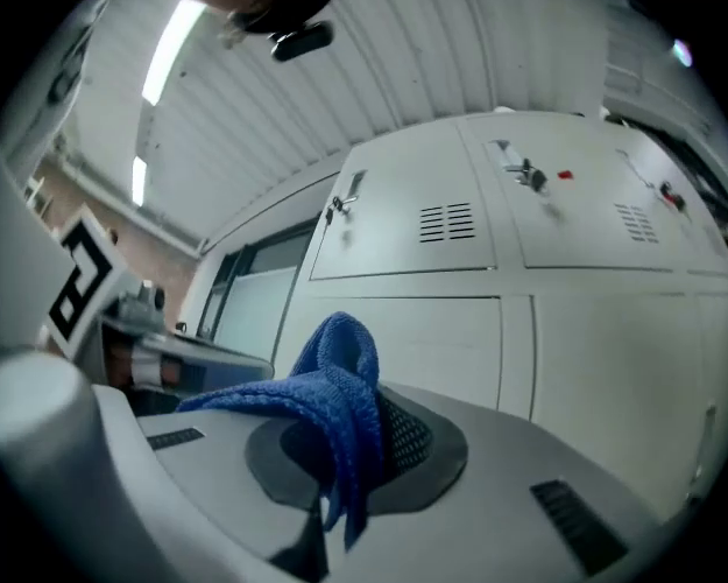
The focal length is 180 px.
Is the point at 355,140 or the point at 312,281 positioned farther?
the point at 355,140

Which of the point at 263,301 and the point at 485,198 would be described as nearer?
the point at 485,198

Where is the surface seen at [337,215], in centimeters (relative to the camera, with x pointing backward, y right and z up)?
(-32.2, -5.2, 14.8)

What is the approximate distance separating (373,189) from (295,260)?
1.707 metres

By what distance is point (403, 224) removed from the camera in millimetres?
236

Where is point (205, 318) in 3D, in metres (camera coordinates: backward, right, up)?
(-2.425, -2.749, -0.473)

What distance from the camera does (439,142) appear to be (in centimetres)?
28.3

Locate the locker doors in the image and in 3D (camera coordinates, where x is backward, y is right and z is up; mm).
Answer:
(454,332), at (-156, 87, -40)

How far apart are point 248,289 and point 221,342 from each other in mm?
813

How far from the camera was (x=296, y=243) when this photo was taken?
197.6 cm

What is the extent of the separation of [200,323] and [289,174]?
2836 millimetres

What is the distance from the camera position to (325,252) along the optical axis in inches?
11.41

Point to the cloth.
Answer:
[336,395]

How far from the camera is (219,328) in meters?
2.087

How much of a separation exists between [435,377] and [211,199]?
10.383ft

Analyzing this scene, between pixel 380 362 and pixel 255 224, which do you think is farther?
pixel 255 224

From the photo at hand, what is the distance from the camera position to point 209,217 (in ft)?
7.252

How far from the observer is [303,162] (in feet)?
4.900

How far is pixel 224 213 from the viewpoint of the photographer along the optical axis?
2.167m
